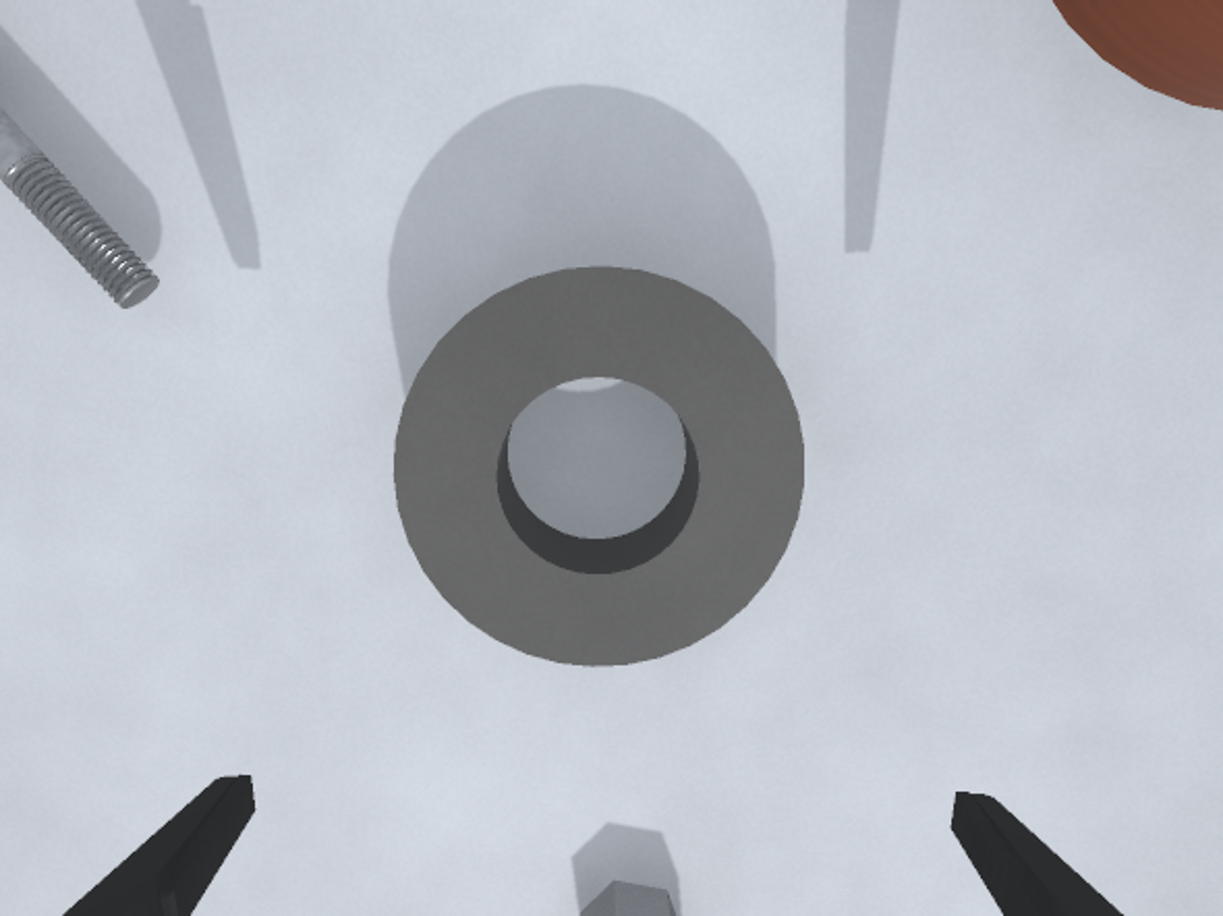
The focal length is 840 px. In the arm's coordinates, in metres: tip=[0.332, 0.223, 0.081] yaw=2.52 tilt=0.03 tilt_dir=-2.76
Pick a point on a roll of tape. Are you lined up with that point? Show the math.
Roll of tape: pixel (643, 566)
Going straight down, the gripper lands at: (593, 642)
Gap right in the image ≈ 0.008 m
Gap up in the image ≈ 0.022 m
Image right, in the arm's axes = (cos(yaw), sin(yaw)) = (cos(2.52), sin(2.52)) = (-0.813, 0.582)
Image up, in the arm's axes = (-sin(yaw), cos(yaw)) = (-0.582, -0.813)
Move = gap right × image right + gap up × image up = 0.008 × (-0.813, 0.582) + 0.022 × (-0.582, -0.813) = (-0.019, -0.013) m
New position = tip + move = (0.332, 0.223) + (-0.019, -0.013) = (0.313, 0.210) m
Distance to move = √((-0.019)² + (-0.013)²) = 0.023 m
Lined up (within 0.02 m)? 0.023 ≥ 0.02, so no
